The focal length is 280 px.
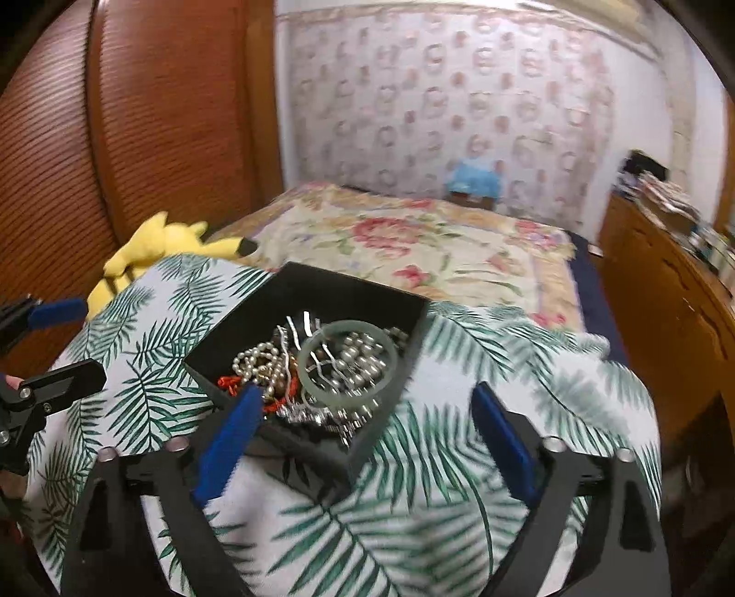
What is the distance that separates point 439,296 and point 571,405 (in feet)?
1.860

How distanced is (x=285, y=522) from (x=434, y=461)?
103 millimetres

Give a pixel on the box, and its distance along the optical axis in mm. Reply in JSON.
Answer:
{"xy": [353, 453], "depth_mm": 116}

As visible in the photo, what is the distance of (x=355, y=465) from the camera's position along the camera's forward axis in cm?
13.1

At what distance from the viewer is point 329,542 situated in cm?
12.3

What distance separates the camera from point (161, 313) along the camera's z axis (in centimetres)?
27.6

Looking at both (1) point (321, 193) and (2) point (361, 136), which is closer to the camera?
(1) point (321, 193)

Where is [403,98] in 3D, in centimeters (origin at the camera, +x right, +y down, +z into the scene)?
(24.4, -139.9, 147.9)

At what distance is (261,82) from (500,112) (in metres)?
1.650

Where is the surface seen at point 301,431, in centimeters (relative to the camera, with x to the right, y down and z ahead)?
(-4.4, 8.2, 17.5)

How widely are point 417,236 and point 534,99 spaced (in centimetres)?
135.1

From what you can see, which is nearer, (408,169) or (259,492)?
(259,492)

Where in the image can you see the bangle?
[349,329]

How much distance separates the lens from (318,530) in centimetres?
12.9

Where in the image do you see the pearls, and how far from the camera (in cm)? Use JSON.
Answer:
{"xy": [257, 358], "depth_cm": 20.7}

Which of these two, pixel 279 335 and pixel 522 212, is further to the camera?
pixel 522 212

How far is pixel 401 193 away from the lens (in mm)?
1928

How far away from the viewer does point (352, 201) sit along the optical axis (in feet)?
4.137

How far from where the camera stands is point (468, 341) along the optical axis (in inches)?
9.34

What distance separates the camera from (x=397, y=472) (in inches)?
6.21
